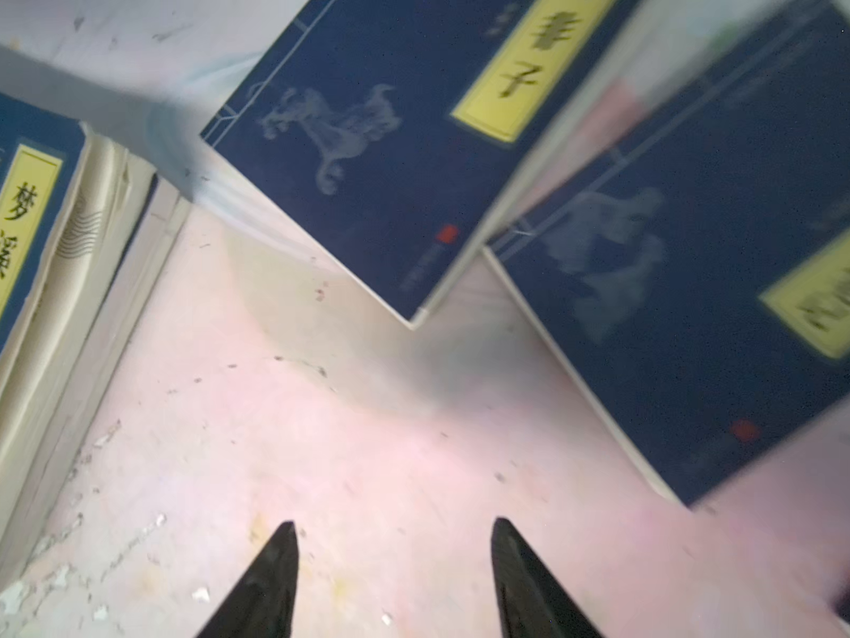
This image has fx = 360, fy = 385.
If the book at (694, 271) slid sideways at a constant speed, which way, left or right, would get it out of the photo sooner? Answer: Right.
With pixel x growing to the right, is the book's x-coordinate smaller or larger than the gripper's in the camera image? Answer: Larger.
